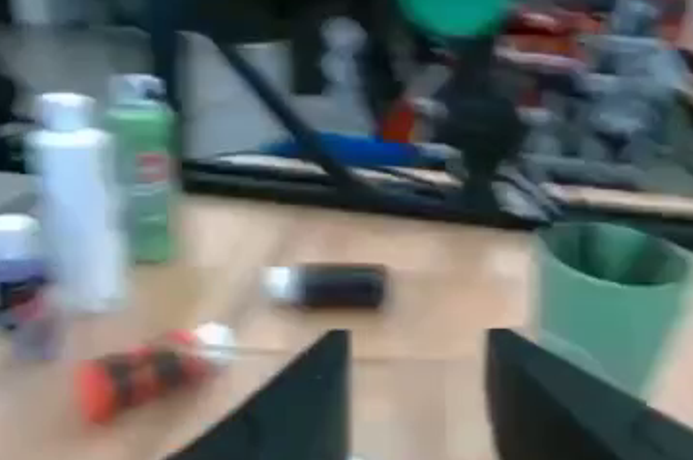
<question>Taking the point where the gripper's fingers meet when closed as the origin, give the x, y, z location of the green cup in cm along the camera axes, x right, y down, z forward.</question>
<answer>(14.3, -1.6, 26.6)</answer>
